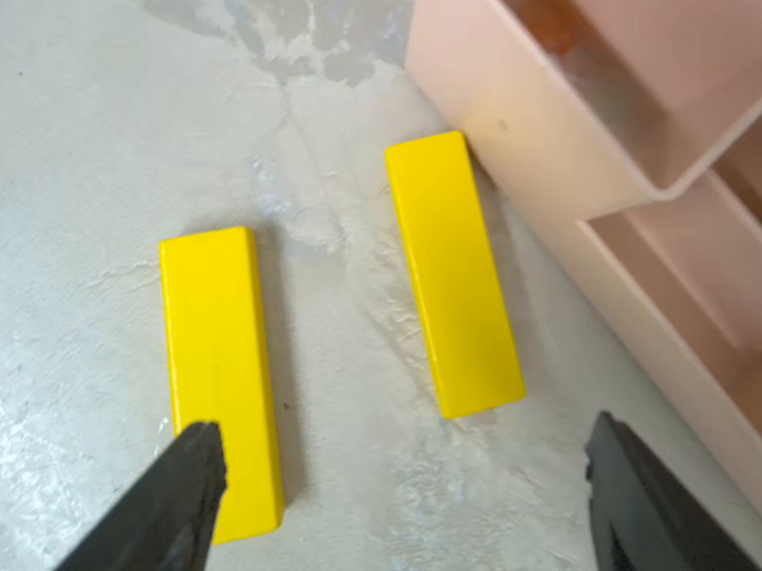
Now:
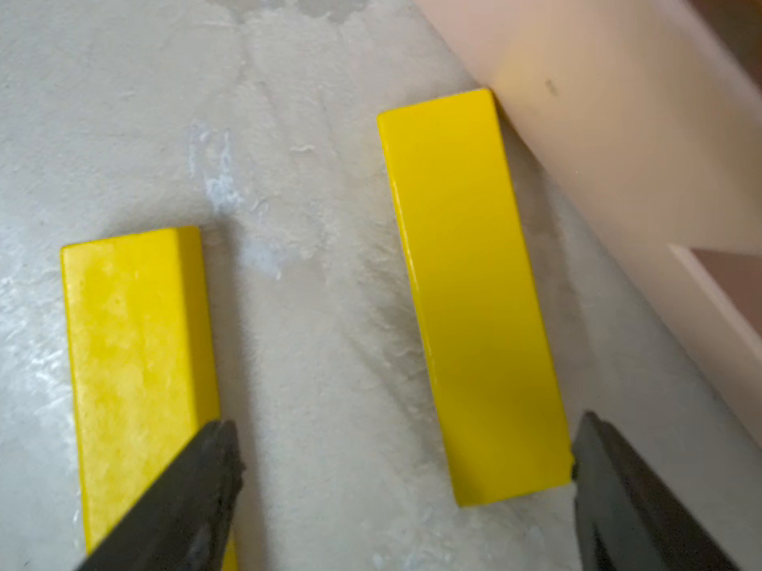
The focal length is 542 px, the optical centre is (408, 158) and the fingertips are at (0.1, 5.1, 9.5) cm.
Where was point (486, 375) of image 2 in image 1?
[461, 326]
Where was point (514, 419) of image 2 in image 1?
[481, 357]
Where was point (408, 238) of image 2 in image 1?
[406, 232]
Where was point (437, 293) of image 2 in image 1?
[427, 270]
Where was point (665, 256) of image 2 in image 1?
[574, 230]
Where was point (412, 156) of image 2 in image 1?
[408, 176]
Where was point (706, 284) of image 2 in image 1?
[598, 244]
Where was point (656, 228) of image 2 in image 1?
[567, 212]
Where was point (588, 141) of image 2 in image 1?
[526, 162]
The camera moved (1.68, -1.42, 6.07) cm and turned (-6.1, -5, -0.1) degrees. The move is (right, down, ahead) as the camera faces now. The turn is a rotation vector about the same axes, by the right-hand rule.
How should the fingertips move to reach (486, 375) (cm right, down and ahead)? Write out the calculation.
In image 1: (461, 326)
Lens distortion: small
Corrected for the turn = (461, 326) rotated by (6.1, 5, 0.1) degrees = (507, 266)
Shift in y = 266 - 375 = -109 px
Pixels from centre = 266 - 158 = 108 px
Depth = (focal length × move down - pixels from centre × move ahead) / shift = (542 × (-1.42) - 108 × 6.07) / (-109) = (-769.64 - 655.56) / (-109) = -1425.2 / (-109) = 13.1 cm
Right of the camera ≈ 1.9 cm
Down from the camera ≈ 4.9 cm
From the fingertips = (right, down, depth) - fingertips = (1.9, 4.9, 13.1) - (0.1, 5.1, 9.5) = (1.8, -0.2, 3.6) cm
Between the fingers? no
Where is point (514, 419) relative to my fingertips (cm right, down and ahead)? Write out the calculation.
In image 1: (481, 357)
Lens distortion: small
Corrected for the turn = (481, 357) rotated by (6.1, 5, 0.1) degrees = (526, 296)
Shift in y = 296 - 419 = -123 px
Pixels from centre = 296 - 158 = 138 px
Depth = (focal length × move down - pixels from centre × move ahead) / shift = (542 × (-1.42) - 138 × 6.07) / (-123) = (-769.64 - 837.66) / (-123) = -1607.3 / (-123) = 13.1 cm
Right of the camera ≈ 2.6 cm
Down from the camera ≈ 5.9 cm
From the fingertips = (right, down, depth) - fingertips = (2.6, 5.9, 13.1) - (0.1, 5.1, 9.5) = (2.5, 0.8, 3.6) cm
Between the fingers? no
